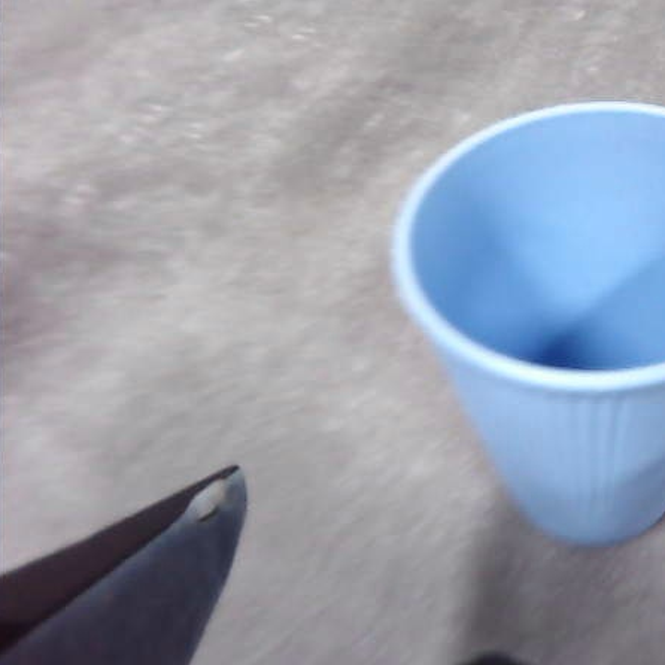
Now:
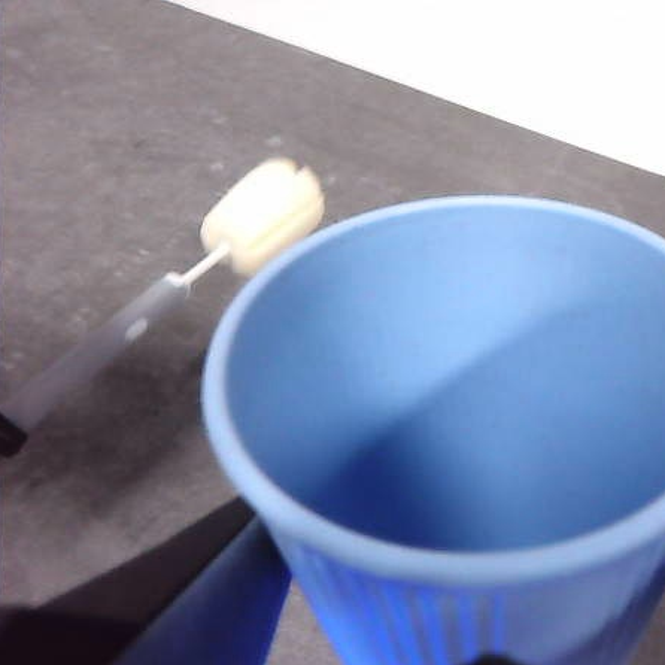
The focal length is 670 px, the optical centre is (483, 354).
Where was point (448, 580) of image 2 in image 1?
moved
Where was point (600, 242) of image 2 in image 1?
moved
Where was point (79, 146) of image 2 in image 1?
[88, 24]
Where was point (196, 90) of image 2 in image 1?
out of view
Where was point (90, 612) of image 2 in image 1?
on the gripper
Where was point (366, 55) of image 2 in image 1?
out of view
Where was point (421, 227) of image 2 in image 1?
moved
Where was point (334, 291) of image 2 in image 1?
moved
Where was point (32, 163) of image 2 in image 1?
[37, 54]
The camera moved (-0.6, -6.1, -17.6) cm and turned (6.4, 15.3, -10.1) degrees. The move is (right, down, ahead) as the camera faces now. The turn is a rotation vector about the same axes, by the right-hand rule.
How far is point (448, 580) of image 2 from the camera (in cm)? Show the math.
In image 1: it moved, so can't triangulate
Estimated depth ≈ 6.5 cm
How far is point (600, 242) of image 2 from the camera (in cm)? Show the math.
In image 1: it moved, so can't triangulate
Estimated depth ≈ 11.3 cm
